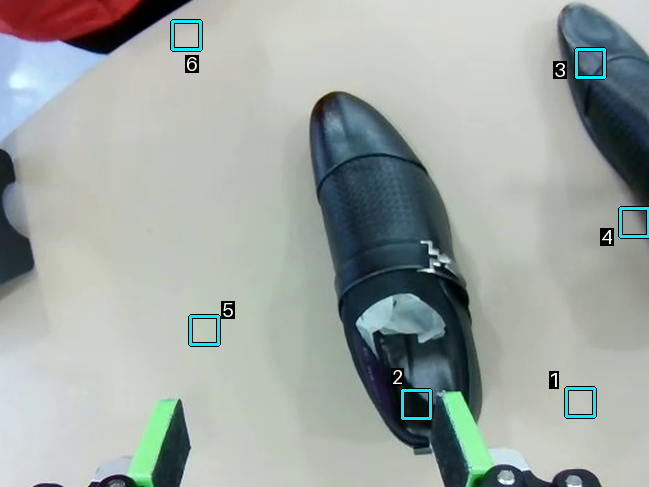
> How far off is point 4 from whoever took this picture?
31.1 centimetres
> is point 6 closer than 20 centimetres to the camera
no
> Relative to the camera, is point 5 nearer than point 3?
no
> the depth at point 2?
27.9 centimetres
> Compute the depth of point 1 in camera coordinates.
31.6 centimetres
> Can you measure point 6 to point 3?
37.2 centimetres
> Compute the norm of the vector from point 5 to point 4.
38.1 centimetres
